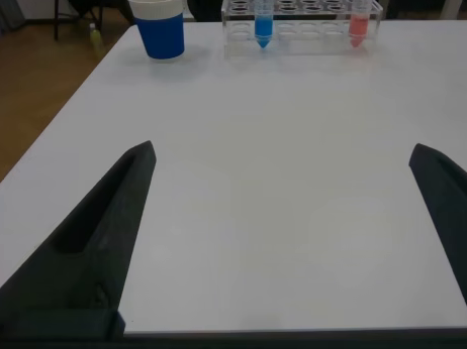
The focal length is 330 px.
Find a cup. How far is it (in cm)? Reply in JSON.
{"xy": [160, 25], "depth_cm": 46.3}
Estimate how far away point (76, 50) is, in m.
2.296
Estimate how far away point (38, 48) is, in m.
2.330
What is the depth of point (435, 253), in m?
0.248
